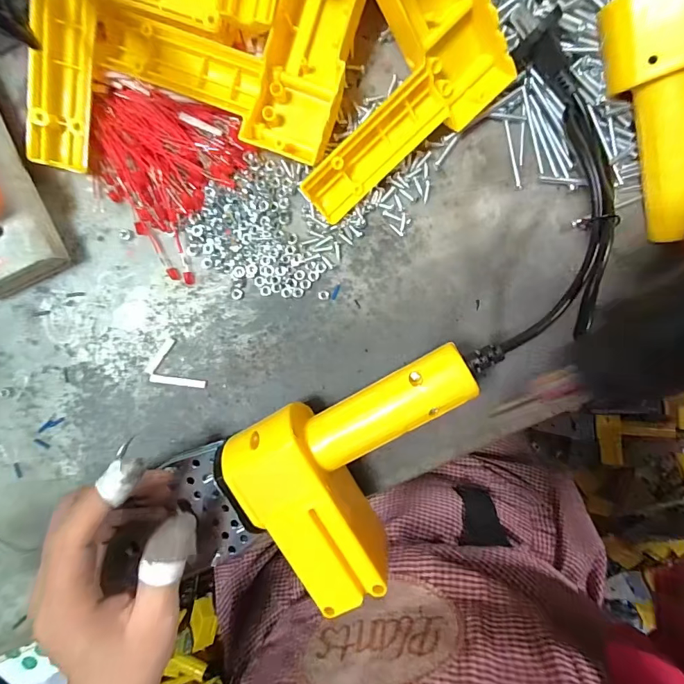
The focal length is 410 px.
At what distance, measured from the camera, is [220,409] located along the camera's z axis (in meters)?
0.275

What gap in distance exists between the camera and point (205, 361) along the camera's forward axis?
0.896 feet

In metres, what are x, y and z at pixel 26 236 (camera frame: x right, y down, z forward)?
(-0.187, -0.063, 0.241)

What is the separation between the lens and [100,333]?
0.271 metres

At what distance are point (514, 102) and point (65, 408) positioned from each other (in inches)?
14.14

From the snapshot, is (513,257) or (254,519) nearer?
(254,519)

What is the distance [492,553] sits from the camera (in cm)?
32.2

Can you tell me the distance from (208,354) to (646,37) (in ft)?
1.029

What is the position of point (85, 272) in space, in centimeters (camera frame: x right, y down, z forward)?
(-17.0, -4.6, 27.0)

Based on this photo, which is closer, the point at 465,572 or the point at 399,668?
the point at 399,668

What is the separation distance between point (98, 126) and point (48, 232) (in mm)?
74

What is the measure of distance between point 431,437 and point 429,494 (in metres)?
0.157

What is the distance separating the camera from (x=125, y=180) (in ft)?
0.853

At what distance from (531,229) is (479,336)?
0.081 metres

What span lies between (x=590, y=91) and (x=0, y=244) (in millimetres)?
380

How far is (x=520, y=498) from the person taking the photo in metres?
0.413

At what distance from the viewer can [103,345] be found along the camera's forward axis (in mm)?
271

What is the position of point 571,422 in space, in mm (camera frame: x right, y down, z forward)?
(565, 199, 1000)

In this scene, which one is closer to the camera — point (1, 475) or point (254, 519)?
point (254, 519)

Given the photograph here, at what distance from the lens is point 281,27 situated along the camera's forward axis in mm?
241

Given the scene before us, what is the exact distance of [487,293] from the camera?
27.8cm
